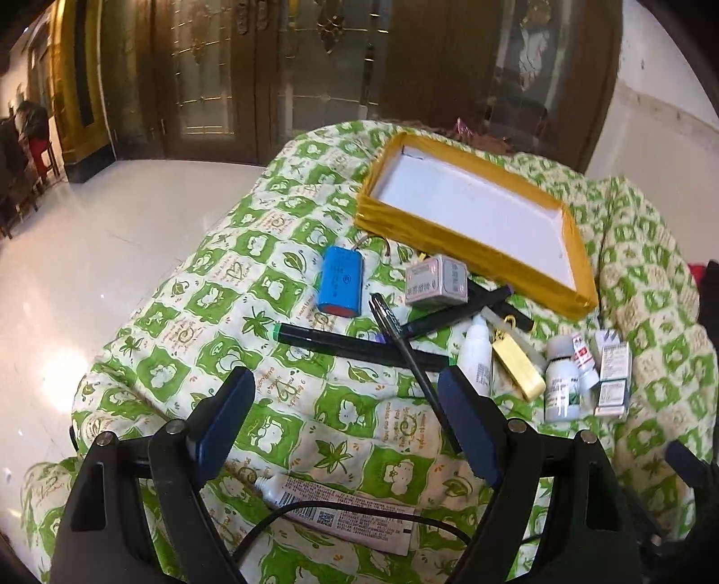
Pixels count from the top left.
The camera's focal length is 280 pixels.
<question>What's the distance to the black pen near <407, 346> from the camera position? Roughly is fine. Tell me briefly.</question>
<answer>8 in, roughly.</answer>
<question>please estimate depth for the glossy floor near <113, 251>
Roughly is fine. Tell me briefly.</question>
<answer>Estimated at 37 in.</answer>
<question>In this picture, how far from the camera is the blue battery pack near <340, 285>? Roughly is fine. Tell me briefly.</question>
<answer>I'd say 9 in.</answer>
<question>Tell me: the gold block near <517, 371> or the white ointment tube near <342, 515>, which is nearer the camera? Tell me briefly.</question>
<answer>The nearer one is the white ointment tube.</answer>
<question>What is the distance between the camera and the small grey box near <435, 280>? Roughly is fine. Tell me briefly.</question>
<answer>Depth: 8 in.</answer>
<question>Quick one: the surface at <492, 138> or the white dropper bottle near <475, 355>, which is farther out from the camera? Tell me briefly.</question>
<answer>The surface at <492, 138> is more distant.</answer>
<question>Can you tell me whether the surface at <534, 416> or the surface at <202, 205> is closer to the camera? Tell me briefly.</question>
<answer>The surface at <534, 416>, it seems.</answer>
